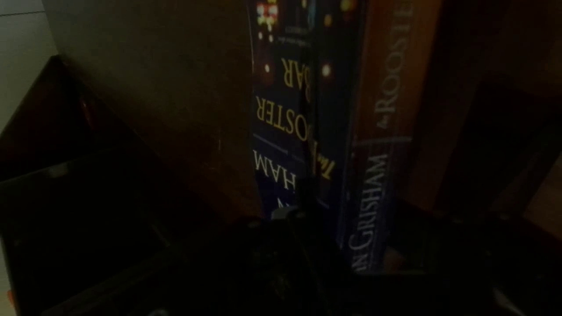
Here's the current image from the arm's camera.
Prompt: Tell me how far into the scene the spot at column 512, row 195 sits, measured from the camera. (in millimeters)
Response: 136 mm or so.

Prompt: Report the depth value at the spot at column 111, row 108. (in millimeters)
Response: It's 628 mm away.

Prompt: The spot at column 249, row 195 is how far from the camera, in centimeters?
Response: Somewhere near 31.1 cm.

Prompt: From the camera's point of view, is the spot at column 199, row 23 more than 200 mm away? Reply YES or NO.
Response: YES

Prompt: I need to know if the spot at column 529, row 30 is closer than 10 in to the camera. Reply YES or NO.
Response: YES

